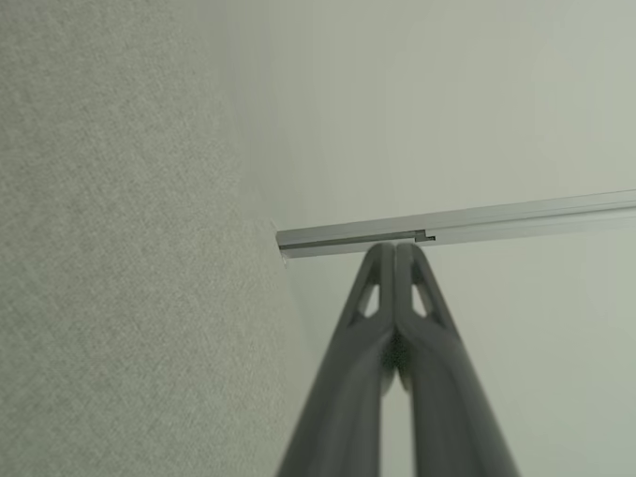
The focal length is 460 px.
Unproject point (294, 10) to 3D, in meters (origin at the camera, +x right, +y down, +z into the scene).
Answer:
(-0.030, -0.306, 0.620)

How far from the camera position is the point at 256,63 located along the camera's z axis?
66.5 centimetres

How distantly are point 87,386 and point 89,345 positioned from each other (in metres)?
0.017

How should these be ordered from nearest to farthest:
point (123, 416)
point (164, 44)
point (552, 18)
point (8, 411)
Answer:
point (8, 411)
point (123, 416)
point (164, 44)
point (552, 18)

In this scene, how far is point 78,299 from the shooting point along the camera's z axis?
0.701 ft

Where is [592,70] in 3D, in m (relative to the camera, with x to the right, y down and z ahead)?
(0.366, -0.227, 0.555)

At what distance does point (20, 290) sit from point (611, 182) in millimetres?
694

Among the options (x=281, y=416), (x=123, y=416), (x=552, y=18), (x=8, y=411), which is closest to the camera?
(x=8, y=411)

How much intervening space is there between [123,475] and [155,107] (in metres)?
0.188

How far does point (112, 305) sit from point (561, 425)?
0.908 metres

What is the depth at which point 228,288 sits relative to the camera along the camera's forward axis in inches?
12.98

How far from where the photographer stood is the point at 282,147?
0.715 metres

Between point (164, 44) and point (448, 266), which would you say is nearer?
point (164, 44)

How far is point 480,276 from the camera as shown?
29.46 inches

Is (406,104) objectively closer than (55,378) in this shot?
No

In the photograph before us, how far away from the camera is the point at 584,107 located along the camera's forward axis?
1.895ft

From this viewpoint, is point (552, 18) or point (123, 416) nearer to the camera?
point (123, 416)

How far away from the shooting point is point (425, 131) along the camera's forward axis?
0.650m

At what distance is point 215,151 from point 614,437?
3.075 ft

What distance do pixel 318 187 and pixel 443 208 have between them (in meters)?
0.198

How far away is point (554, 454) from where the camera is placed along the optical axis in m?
0.884

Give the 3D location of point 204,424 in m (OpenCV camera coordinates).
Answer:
(-0.064, 0.107, 0.284)

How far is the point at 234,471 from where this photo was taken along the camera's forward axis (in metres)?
0.309
